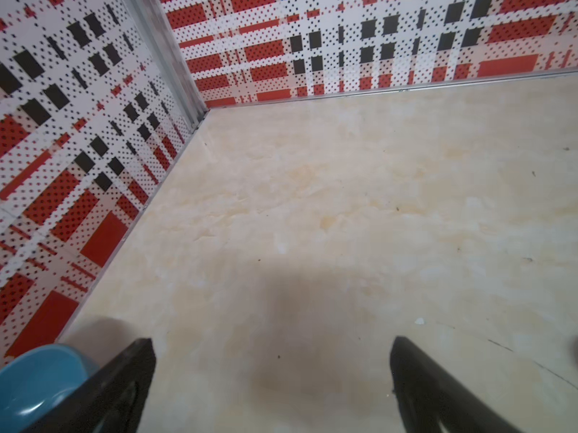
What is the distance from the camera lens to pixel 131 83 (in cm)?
36.7

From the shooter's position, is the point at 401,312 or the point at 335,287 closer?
the point at 401,312

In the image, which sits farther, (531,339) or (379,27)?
(379,27)

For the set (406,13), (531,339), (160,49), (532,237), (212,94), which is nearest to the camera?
(531,339)

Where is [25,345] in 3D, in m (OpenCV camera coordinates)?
(-0.293, 0.134, 0.250)

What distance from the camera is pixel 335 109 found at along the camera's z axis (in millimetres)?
379

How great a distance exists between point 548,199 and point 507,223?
4.6cm

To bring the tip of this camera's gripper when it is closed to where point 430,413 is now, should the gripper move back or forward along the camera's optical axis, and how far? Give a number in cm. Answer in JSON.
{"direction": "back", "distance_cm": 1.7}

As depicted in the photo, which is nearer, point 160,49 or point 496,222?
point 496,222

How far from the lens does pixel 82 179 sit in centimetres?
30.3

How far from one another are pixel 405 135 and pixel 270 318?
0.263 meters

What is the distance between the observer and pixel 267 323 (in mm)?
209

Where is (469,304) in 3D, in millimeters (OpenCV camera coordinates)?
(134, 62, 195)

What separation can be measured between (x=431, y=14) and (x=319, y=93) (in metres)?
0.182

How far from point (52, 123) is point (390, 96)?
1.463ft

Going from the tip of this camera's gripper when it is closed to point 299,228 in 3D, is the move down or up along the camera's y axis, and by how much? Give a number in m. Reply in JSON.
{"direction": "up", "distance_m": 0.038}

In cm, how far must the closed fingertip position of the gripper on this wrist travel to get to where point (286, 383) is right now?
10.9

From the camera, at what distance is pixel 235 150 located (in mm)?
367

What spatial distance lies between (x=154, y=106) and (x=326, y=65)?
0.306 m

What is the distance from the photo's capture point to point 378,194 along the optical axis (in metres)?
0.270

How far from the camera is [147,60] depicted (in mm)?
394

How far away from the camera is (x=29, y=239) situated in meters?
0.250

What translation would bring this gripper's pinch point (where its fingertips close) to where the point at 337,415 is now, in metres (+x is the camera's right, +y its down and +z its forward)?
(0.039, 0.074, 0.072)

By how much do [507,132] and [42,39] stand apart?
53.3cm

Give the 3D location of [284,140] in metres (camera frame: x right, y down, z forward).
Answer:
(-0.008, -0.104, 0.358)

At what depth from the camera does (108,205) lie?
1.112 ft

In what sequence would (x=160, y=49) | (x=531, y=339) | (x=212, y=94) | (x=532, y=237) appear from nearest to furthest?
(x=531, y=339), (x=532, y=237), (x=160, y=49), (x=212, y=94)
